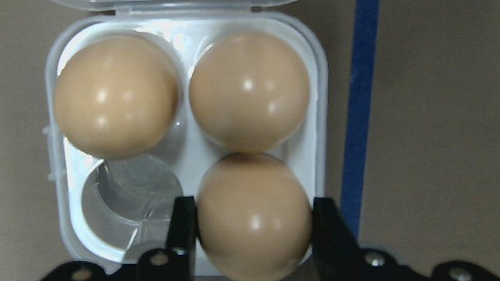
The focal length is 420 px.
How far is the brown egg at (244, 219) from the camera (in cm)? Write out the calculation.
Actual size ≈ 3.8 cm
Endpoints: (198, 219), (311, 219)
Size in pixels = 311 - 198 = 113 px
Depth = focal length * actual size / size in pixels = 420 * 3.8 / 113 = 14.1 cm
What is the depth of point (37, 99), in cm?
18.9
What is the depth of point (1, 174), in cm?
19.6
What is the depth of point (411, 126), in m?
0.189
